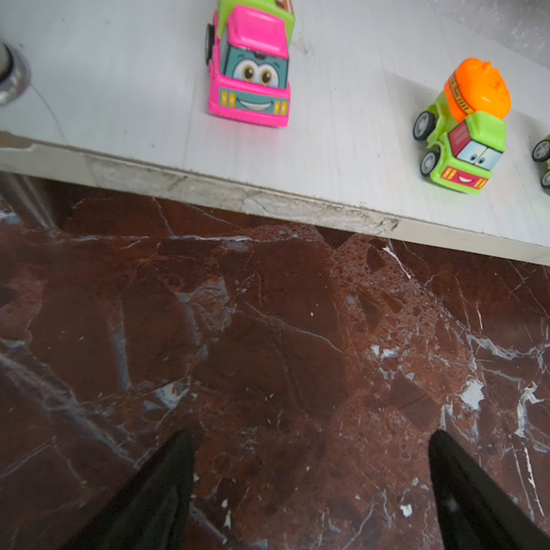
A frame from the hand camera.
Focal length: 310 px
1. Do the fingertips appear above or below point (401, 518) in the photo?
Above.
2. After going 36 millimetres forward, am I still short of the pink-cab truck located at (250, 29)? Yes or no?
Yes.
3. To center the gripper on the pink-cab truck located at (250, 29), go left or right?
Left.
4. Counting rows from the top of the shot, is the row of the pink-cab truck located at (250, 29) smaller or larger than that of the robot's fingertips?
Smaller.
